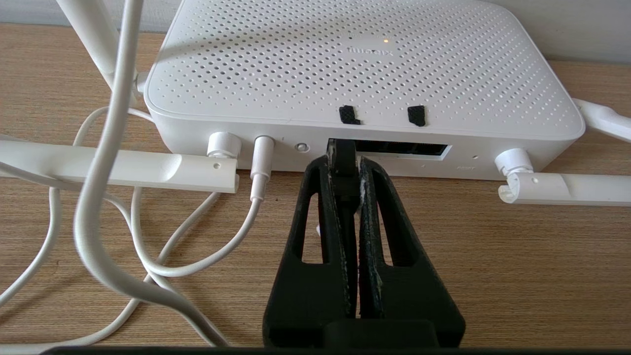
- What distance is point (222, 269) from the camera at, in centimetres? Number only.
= 12.8
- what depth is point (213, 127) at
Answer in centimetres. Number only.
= 13.1
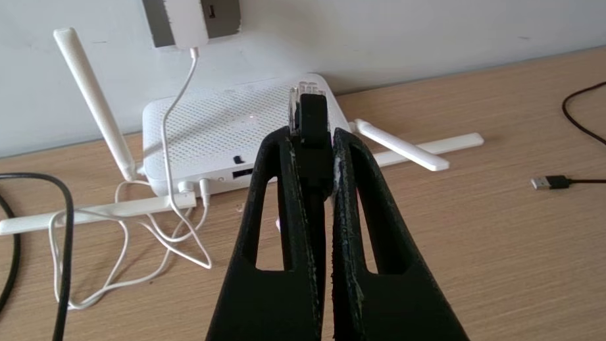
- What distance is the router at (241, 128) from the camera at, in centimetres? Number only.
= 41.5
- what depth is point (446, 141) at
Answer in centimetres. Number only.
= 42.0
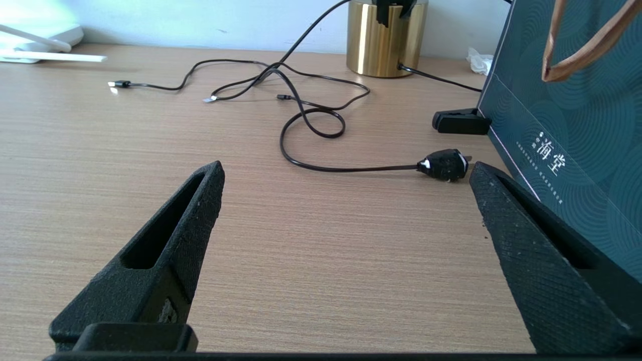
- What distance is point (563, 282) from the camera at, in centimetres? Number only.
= 7.3
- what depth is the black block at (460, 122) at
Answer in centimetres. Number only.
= 35.7
